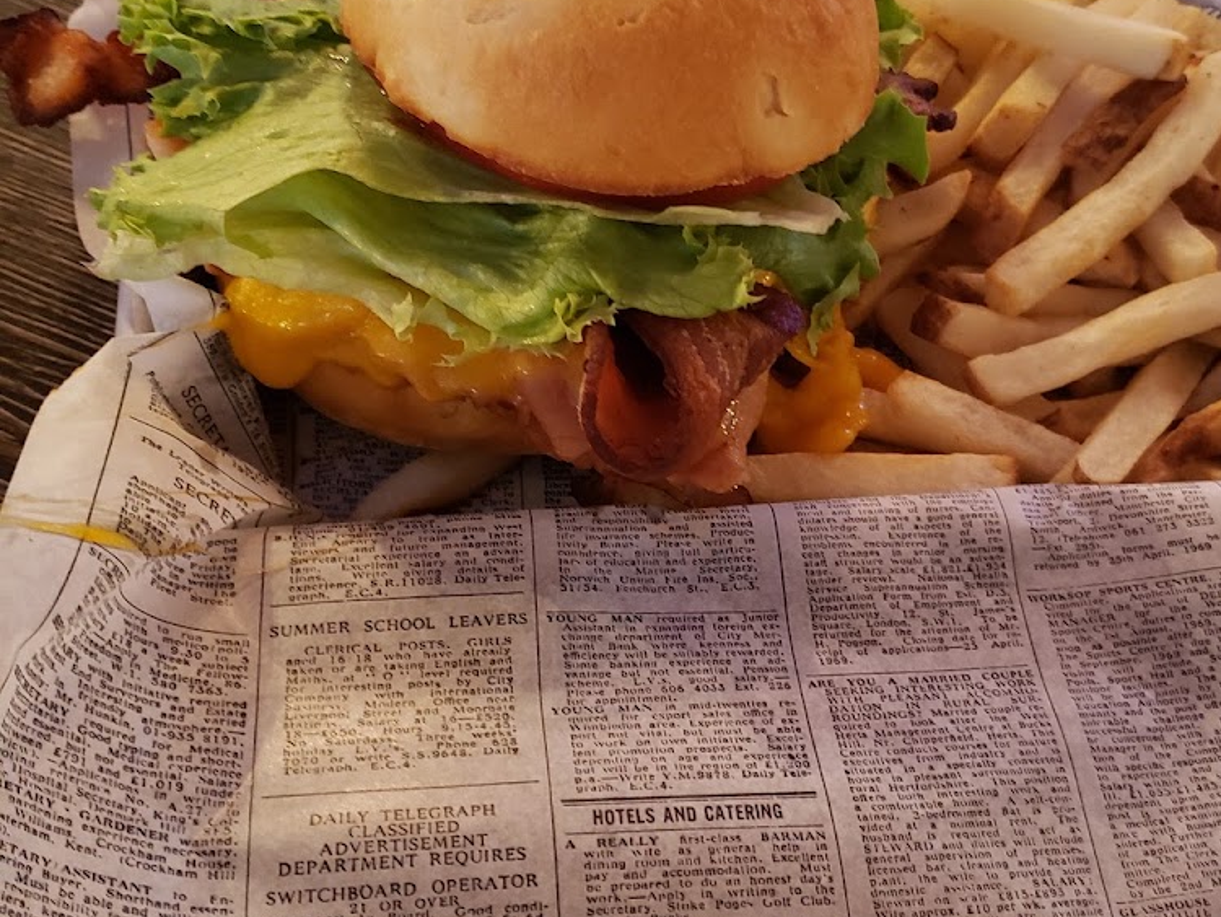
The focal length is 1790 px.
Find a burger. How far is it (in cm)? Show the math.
Position in the image: (539, 140)
Endpoints: (95, 199), (920, 105)
Size in the image = sqrt((920 - 95)^2 + (199 - 105)^2) = 830 px
Actual size: about 15.1 cm
Distance from the camera = focal length * actual size / size in the image = 1790 * 15.1 / 830 = 32.6 cm
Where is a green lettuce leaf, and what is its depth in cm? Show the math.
Position in the image: (440, 219)
Endpoints: (95, 194), (873, 259)
Size in the image = sqrt((873 - 95)^2 + (259 - 194)^2) = 781 px
Actual size: about 14.1 cm
Distance from the camera = focal length * actual size / size in the image = 1790 * 14.1 / 781 = 32.3 cm
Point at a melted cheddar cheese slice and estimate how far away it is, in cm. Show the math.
Position in the image: (358, 344)
Endpoints: (222, 320), (573, 347)
Size in the image = sqrt((573 - 222)^2 + (347 - 320)^2) = 352 px
Actual size: about 6.6 cm
Distance from the camera = focal length * actual size / size in the image = 1790 * 6.6 / 352 = 33.6 cm
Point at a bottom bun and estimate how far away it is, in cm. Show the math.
Position in the image: (414, 414)
Endpoints: (295, 386), (541, 445)
Size in the image = sqrt((541 - 295)^2 + (445 - 386)^2) = 253 px
Actual size: about 4.9 cm
Distance from the camera = focal length * actual size / size in the image = 1790 * 4.9 / 253 = 34.7 cm
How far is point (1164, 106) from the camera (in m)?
0.396
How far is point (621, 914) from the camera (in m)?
0.283
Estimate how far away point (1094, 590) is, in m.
0.331
